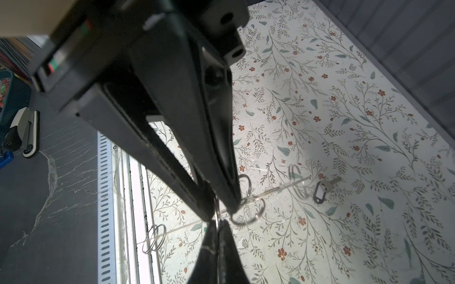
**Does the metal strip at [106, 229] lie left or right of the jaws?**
Left

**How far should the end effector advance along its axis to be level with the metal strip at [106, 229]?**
Approximately 7.2 inches

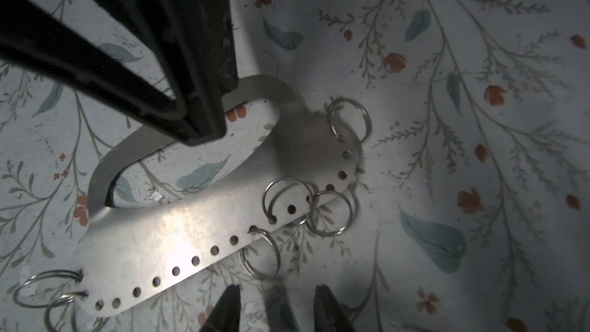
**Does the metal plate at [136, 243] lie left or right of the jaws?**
Left

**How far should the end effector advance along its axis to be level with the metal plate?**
Approximately 1.2 inches

